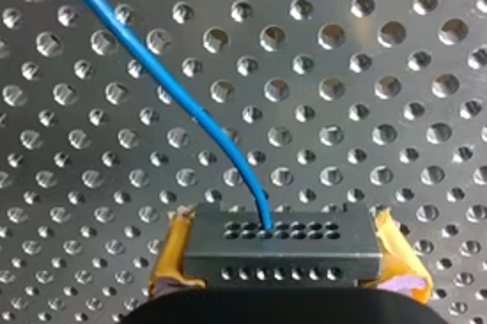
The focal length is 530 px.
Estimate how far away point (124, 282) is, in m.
0.265
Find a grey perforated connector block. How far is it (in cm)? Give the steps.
Position in the image: (317, 252)
Edge pixels: (188, 246), (378, 246)
Size in the image = 378 - 188 = 190 px
Actual size ≈ 4.0 cm
Depth = focal length × actual size / size in the image = 530 × 4.0 / 190 = 11.2 cm
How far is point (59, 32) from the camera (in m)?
0.188
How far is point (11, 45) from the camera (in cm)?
19.2
